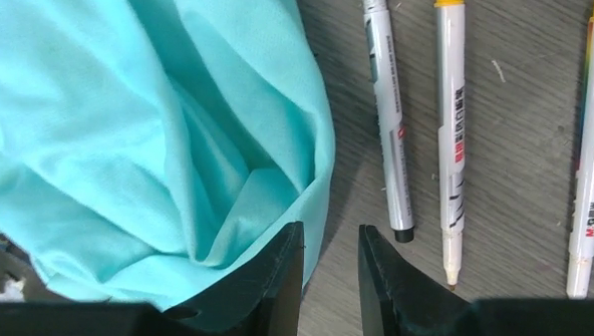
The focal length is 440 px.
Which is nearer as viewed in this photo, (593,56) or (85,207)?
(593,56)

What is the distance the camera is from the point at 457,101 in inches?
6.53

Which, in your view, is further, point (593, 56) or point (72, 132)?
point (72, 132)

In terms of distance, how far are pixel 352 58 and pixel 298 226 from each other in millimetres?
80

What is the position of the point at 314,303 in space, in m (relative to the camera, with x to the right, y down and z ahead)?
(0.010, 0.073, 0.233)

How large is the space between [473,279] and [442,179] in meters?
0.055

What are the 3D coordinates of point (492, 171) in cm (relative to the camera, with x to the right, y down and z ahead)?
(8.3, 0.1, 17.7)

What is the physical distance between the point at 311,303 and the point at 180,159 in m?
0.109

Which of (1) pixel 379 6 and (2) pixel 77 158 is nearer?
(1) pixel 379 6

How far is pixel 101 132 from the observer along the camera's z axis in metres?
0.193

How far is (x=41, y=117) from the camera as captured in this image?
19.5 centimetres

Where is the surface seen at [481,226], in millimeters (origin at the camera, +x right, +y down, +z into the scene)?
(82, 26, 186)

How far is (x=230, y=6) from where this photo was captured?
16.7 centimetres

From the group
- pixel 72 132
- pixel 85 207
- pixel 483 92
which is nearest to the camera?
pixel 483 92

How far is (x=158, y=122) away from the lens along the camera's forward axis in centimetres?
18.6

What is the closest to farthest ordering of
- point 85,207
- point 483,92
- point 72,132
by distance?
point 483,92, point 72,132, point 85,207

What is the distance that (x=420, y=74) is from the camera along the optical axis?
17.6 cm

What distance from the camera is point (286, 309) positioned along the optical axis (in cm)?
10.3

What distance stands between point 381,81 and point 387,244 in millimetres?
81

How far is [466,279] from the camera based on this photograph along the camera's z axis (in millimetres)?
197

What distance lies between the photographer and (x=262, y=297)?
84 mm

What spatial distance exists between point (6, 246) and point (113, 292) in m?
0.123

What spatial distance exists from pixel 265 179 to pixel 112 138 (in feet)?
0.223
